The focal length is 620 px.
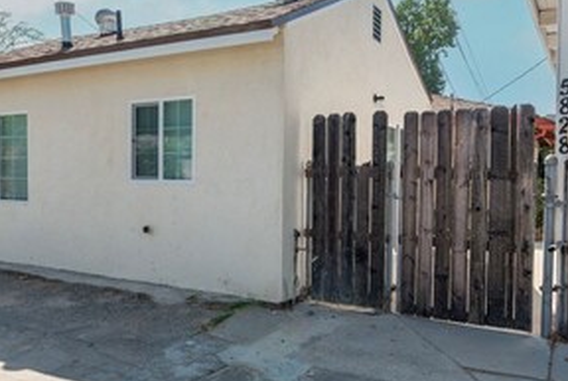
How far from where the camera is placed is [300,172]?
698 cm

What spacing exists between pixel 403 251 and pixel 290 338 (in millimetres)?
1517

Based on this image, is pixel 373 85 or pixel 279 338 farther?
pixel 373 85

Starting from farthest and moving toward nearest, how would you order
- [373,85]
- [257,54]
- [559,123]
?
[373,85] → [257,54] → [559,123]

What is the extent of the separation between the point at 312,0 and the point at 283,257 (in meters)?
3.22

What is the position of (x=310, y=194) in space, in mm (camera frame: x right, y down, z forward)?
(275, 44, 6999)

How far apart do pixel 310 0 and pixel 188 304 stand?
401 cm

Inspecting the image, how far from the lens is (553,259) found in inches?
227

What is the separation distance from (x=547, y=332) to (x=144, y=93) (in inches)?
203

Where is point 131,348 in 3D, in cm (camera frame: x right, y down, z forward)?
(-138, 141, 545)

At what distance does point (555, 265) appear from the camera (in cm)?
624

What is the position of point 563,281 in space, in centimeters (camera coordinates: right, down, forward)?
(238, 78, 559)

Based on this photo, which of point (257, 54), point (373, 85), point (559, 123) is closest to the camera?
point (559, 123)

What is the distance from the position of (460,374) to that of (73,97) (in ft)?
20.1

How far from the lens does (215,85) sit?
7110 mm

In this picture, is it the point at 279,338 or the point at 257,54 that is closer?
the point at 279,338

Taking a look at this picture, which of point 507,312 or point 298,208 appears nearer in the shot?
point 507,312

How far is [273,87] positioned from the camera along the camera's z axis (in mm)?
6749

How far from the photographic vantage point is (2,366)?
4990 mm

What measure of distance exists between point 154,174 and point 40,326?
7.98 ft

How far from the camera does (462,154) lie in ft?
20.0

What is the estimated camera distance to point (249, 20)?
6.87m

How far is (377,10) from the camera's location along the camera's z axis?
9507 millimetres
